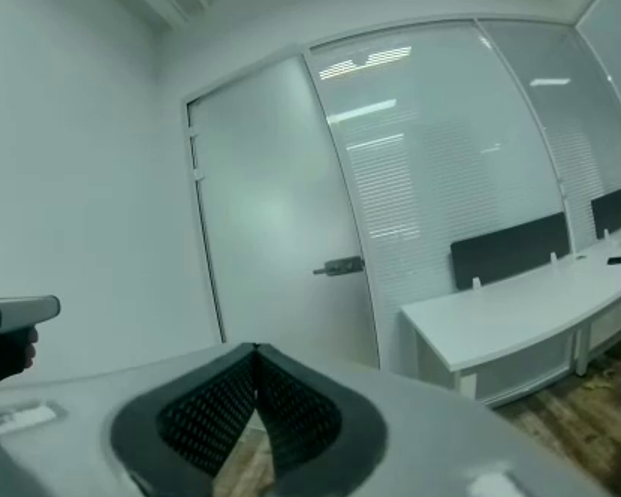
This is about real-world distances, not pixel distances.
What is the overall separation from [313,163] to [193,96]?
100.1 centimetres

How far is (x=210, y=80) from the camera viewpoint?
1.20 metres

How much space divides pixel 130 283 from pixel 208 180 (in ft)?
2.45

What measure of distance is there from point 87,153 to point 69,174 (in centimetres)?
16.9

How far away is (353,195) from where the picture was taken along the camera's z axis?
1.10m

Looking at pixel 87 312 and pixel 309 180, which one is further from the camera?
pixel 309 180

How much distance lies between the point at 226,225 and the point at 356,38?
1.39 meters

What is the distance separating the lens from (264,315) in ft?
3.93

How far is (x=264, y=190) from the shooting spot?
3.874 ft

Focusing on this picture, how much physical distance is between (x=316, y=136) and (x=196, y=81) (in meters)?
1.00

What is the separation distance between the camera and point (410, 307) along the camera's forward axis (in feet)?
3.37

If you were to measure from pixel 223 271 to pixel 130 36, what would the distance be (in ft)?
6.51

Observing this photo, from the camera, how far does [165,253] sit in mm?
1175

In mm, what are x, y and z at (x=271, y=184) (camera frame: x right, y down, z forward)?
(-203, -343, 1173)

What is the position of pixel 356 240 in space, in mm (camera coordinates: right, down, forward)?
(226, -39, 1117)

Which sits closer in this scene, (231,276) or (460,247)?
(460,247)

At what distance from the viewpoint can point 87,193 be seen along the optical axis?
0.72 m

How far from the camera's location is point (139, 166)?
106.3 cm

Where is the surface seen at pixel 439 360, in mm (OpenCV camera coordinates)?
(359, 303, 575)

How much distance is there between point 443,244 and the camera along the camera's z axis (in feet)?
3.45
